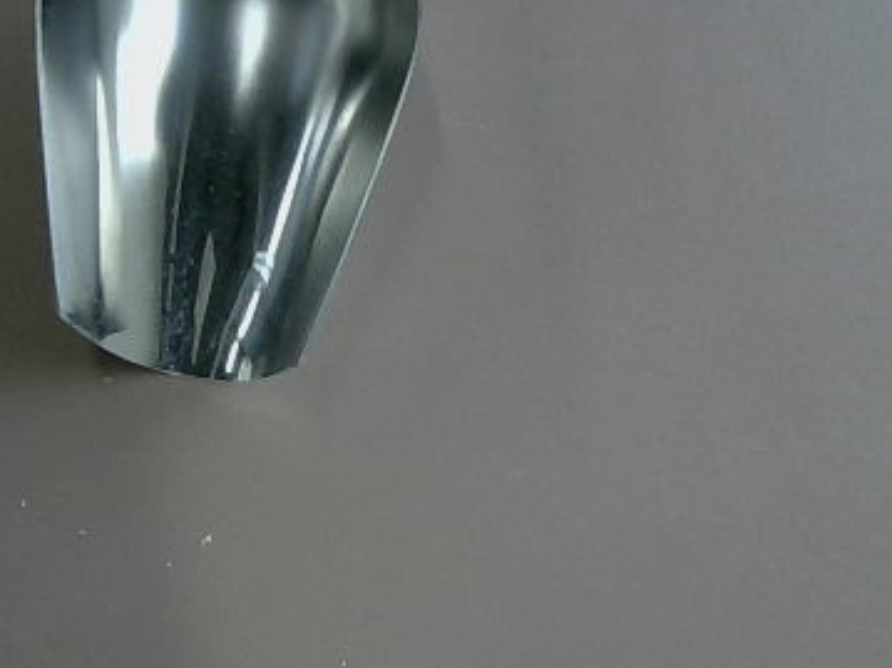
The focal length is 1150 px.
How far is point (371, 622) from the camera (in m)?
0.333
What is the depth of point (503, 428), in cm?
33.2
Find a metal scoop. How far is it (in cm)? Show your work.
Location: (229, 1)
Opposite edges: (40, 75), (406, 75)
Size in the image = 406 - 40 = 366 px
True size ≈ 9.3 cm
Distance = focal length × true size / size in the image = 1150 × 9.3 / 366 = 29.2 cm
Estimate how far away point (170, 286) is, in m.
0.310
